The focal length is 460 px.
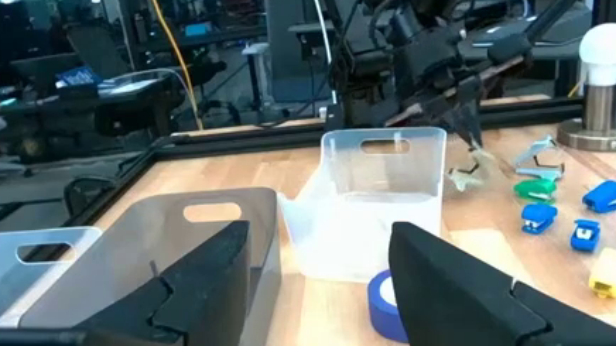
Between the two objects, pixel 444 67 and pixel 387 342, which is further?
pixel 444 67

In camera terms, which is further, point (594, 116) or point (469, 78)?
point (594, 116)

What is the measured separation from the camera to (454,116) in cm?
56.3

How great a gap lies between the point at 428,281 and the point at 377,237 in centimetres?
35.6

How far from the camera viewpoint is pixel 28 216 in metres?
2.848

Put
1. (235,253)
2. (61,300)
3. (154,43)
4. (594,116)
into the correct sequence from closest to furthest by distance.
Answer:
(235,253)
(61,300)
(594,116)
(154,43)

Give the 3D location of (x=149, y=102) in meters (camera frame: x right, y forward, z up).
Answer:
(-0.785, 2.197, 0.348)

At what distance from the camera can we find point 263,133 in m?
0.859

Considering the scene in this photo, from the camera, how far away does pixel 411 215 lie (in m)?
0.406

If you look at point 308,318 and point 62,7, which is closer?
point 308,318

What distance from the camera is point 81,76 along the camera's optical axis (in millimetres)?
2271

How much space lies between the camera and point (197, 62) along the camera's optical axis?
3.345 metres

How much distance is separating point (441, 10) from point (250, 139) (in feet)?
1.385

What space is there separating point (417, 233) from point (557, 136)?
0.706 metres

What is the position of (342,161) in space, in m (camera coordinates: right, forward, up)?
(0.043, 0.596, 0.015)

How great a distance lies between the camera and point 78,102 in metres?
2.031

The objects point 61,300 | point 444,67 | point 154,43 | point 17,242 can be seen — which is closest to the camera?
point 61,300

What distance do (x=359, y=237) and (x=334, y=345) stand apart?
11.2 cm

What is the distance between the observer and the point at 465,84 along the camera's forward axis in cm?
52.4

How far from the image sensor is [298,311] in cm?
39.9

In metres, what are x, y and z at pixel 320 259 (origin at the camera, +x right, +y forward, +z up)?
(0.011, 0.446, -0.083)

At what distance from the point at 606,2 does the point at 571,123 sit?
181mm

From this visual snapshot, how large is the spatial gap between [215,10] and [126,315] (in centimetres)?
356.8
